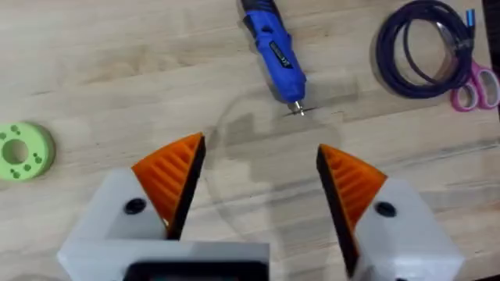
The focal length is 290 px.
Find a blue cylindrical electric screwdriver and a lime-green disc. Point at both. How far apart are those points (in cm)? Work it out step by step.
Blue cylindrical electric screwdriver: pixel (262, 20), depth ≈ 42.3 cm
Lime-green disc: pixel (26, 144), depth ≈ 42.0 cm
Offset across the image ≈ 39.3 cm
Depth offset = 42.3 − 42.0 = 0.3 cm
Total distance = √(offset across the image² + depth offset²) = √(39.3² + 0.3²) = 39.3 cm
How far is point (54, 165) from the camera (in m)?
0.442
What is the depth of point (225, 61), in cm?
45.7
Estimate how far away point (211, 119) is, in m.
0.458
